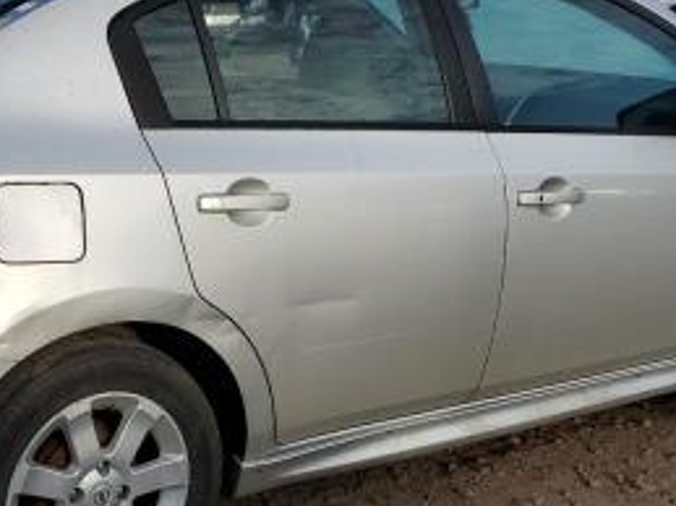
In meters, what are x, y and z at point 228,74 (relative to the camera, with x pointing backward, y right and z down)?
(-3.14, -0.26, -0.42)

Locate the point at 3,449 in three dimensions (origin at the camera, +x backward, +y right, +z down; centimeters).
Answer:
(-272, -69, 41)

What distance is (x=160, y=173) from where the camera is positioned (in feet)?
9.53

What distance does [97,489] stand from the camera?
2.93 metres

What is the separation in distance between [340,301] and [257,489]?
508 mm

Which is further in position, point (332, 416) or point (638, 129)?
point (638, 129)

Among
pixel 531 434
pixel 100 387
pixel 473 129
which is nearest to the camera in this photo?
pixel 100 387

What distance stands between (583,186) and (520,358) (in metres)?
0.49

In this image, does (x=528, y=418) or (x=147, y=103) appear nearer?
(x=147, y=103)

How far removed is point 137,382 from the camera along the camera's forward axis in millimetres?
2906

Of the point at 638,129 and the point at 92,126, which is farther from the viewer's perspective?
the point at 638,129

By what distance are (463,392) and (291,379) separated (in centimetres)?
62

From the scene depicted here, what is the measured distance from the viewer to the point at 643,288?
12.9 ft

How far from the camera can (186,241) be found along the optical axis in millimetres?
2921

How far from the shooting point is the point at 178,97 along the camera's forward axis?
9.97ft

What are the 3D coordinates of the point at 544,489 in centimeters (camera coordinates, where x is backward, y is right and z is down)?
(-402, 60, 69)

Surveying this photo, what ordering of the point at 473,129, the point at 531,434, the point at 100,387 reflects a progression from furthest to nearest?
the point at 531,434, the point at 473,129, the point at 100,387

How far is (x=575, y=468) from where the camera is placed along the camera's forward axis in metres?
4.19

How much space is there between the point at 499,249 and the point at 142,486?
1138 mm

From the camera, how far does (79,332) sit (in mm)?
2826

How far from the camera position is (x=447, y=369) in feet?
11.6

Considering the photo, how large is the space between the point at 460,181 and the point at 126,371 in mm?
1038

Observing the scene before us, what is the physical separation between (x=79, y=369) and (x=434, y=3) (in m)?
1.42
